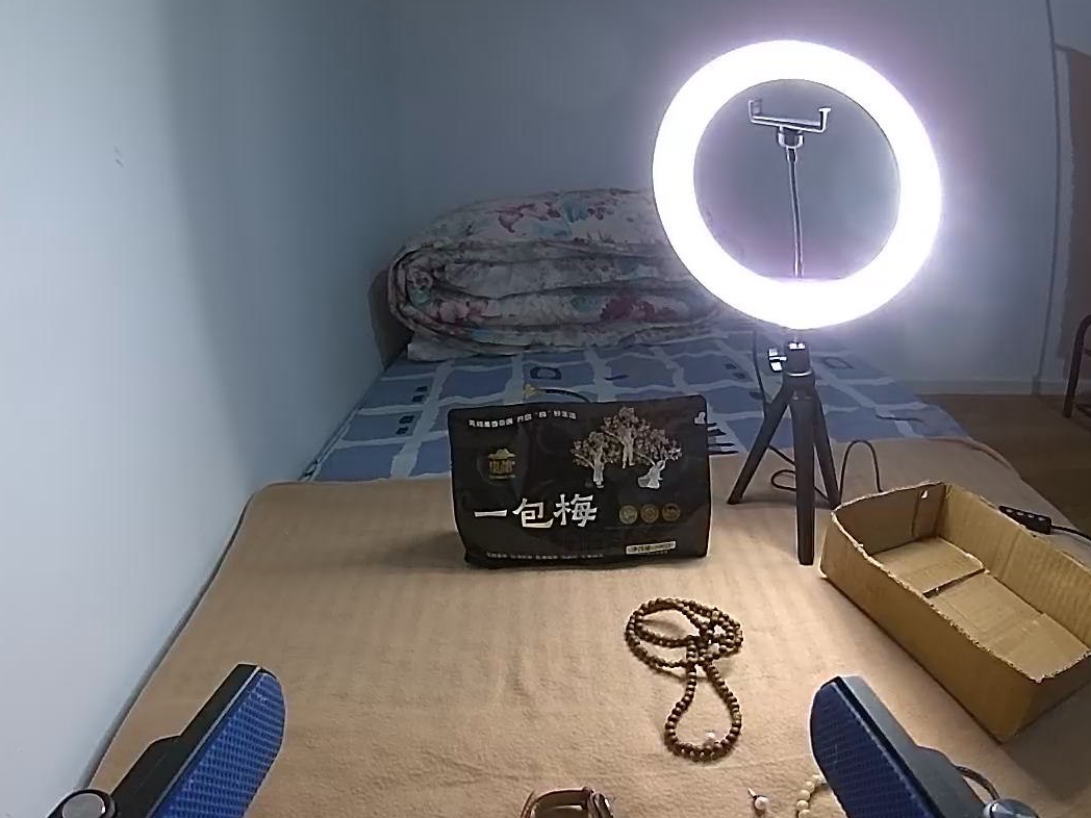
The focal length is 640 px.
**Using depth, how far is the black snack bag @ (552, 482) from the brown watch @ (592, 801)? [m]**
Approximately 0.309 metres.

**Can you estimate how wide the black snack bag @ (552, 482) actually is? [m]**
Approximately 0.147 metres.

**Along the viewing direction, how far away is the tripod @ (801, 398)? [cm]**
Approximately 57.1 centimetres.

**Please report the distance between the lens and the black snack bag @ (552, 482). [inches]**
Approximately 23.1 inches.

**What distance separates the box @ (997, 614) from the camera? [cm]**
Approximately 45.4 centimetres.

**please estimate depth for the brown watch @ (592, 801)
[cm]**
Approximately 34.6 centimetres.

